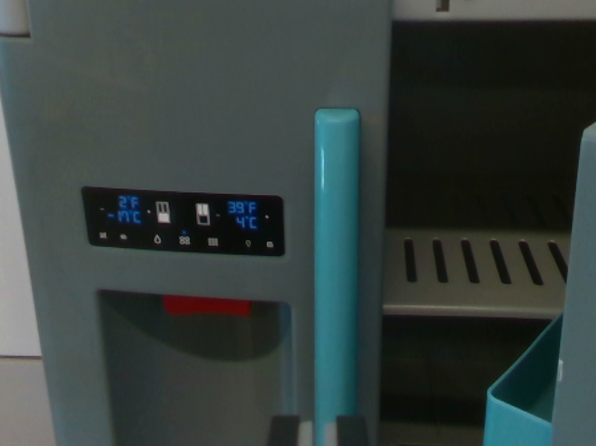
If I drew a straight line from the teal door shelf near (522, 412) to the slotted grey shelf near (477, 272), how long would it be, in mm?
146 millimeters
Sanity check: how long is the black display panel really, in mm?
81 millimeters
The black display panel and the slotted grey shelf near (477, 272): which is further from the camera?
the slotted grey shelf
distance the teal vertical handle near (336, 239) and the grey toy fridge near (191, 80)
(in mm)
82 millimeters
